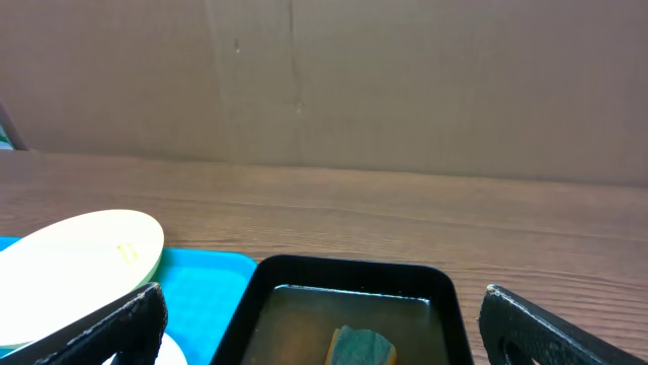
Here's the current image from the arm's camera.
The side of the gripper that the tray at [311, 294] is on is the left.
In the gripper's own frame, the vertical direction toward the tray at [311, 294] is down.
